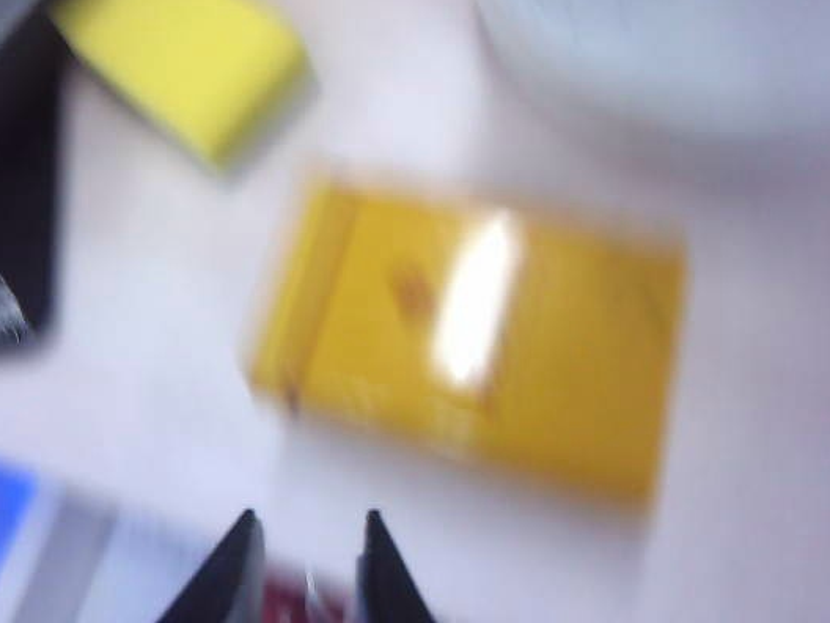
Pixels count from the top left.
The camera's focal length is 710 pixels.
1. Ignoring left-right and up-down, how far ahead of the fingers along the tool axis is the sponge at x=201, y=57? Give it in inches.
about 9.8 in
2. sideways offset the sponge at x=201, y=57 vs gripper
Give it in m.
left: 0.074 m
